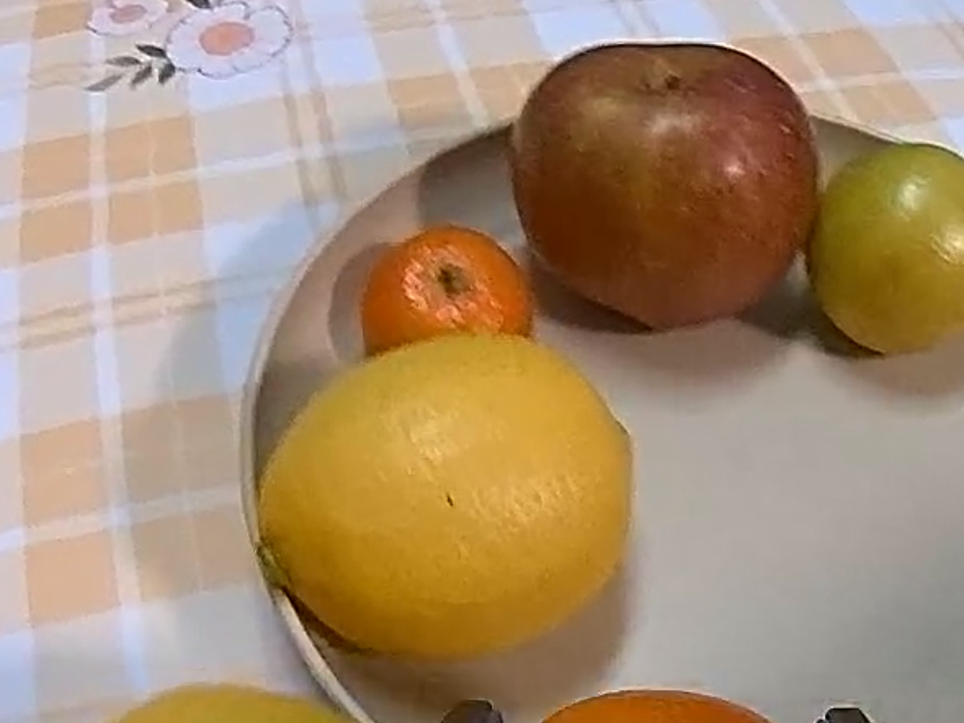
**Dragging the larger reddish-brown round fruit at x=662, y=166 to the right in the image: toward the centre or away from the centre?**
Away from the centre.

**Does the left half of the photo contain more or less of the shallow round cream plate at x=963, y=543 than the right half?**
Less.

